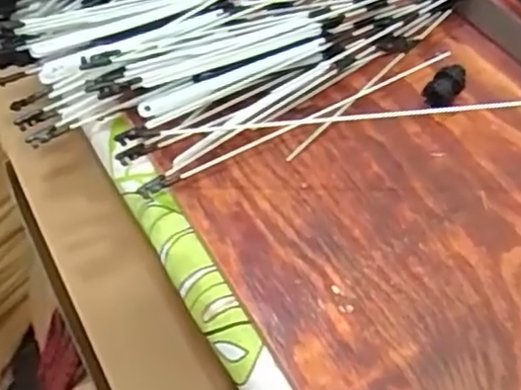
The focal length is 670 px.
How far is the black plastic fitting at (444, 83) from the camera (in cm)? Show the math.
Opposite edges: (461, 65), (428, 106)
Physical size ≈ 4.0 cm
Size in the image = √((461 - 428)² + (106 - 65)²) = 53 px
Depth = focal length × physical size / size in the image = 670 × 4.0 / 53 = 50.6 cm
